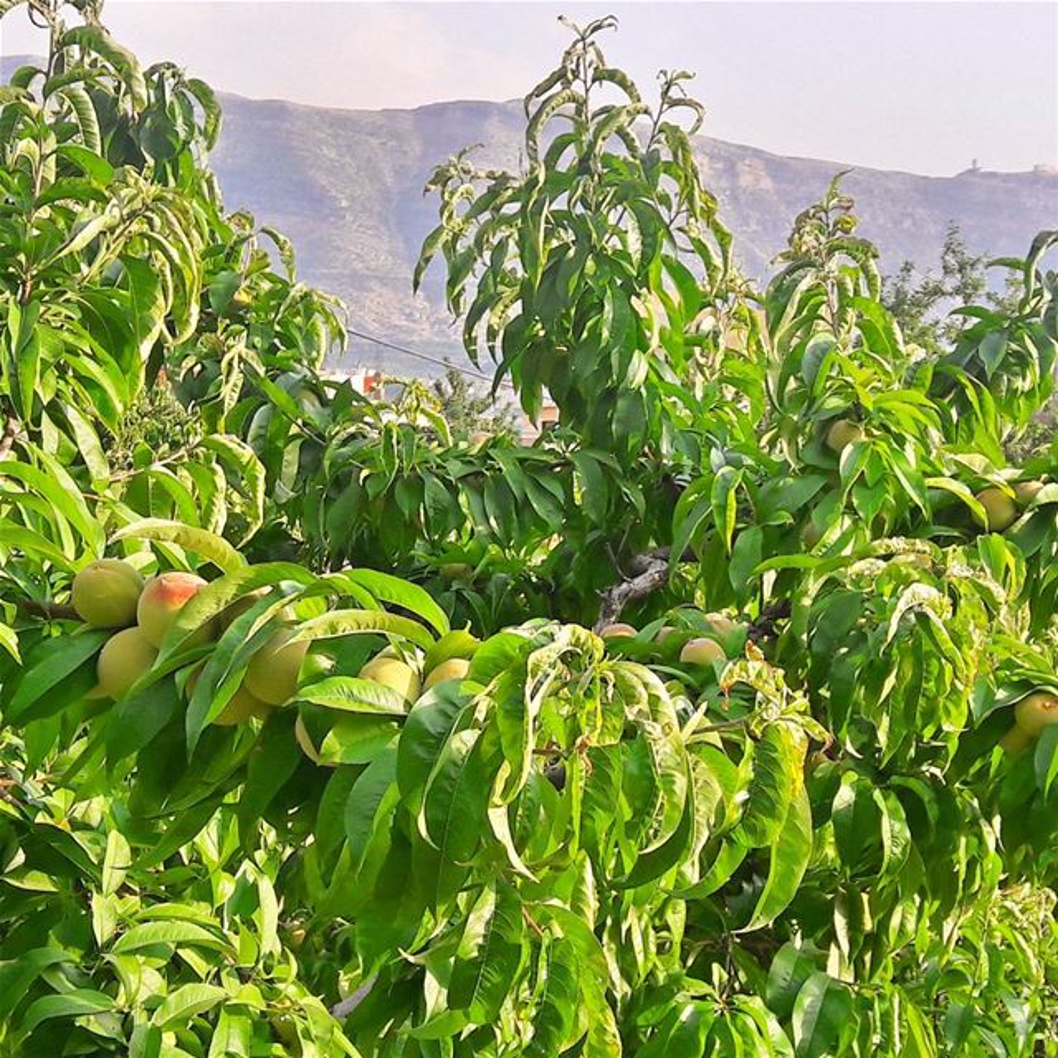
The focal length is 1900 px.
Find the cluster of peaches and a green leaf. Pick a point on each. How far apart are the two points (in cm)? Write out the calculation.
Cluster of peaches: at (263, 668), depth ≈ 149.4 cm
Green leaf: at (786, 863), depth ≈ 153.7 cm
Difference across the image ≈ 44.6 cm
Depth difference = 153.7 - 149.4 = 4.3 cm
Straight-line distance = sqrt(difference across the image^2 + depth difference^2) = sqrt(44.6^2 + 4.3^2) = 44.8 cm
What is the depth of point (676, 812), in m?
1.472
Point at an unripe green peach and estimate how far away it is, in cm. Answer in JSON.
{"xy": [166, 602], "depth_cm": 151.2}
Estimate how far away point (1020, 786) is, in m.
1.635
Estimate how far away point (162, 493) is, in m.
1.697
